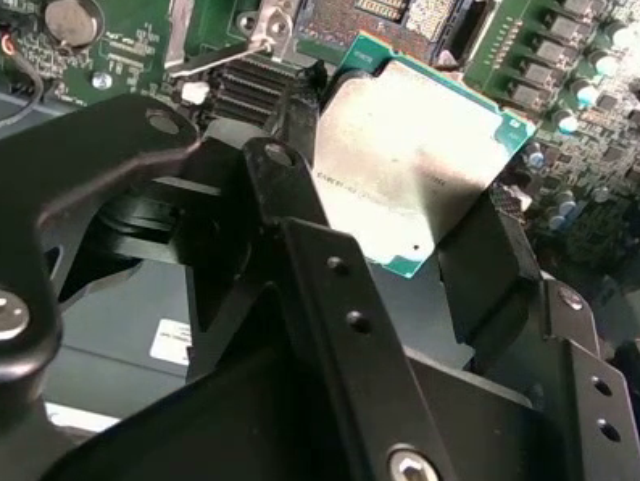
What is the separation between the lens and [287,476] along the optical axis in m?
0.068

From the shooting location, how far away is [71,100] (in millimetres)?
279

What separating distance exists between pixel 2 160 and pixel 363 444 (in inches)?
2.26

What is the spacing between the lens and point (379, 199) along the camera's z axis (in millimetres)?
147

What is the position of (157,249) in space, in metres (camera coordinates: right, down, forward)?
(-0.028, 0.001, 0.111)

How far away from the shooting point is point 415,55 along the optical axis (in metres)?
0.253

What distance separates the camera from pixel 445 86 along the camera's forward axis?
0.133 meters

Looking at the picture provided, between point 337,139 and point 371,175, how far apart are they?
1.2 centimetres

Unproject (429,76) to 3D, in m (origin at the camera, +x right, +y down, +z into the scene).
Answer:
(0.023, -0.035, 0.132)

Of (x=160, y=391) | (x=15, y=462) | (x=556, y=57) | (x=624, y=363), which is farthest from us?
(x=556, y=57)

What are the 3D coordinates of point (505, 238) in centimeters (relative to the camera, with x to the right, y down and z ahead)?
(3.9, -0.1, 13.2)

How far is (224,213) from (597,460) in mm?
68

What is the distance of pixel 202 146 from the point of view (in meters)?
0.114

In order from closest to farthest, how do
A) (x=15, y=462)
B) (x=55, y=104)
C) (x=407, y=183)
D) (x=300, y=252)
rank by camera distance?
(x=15, y=462), (x=300, y=252), (x=407, y=183), (x=55, y=104)

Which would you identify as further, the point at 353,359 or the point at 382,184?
the point at 382,184

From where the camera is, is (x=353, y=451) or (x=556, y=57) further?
(x=556, y=57)

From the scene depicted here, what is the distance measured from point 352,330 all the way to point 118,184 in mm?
41

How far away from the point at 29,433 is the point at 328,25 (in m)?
0.211

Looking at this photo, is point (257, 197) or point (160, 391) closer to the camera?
point (257, 197)

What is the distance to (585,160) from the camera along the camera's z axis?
281 mm

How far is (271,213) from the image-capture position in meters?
0.098

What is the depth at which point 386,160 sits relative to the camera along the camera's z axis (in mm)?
142

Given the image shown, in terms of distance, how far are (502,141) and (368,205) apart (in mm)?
34
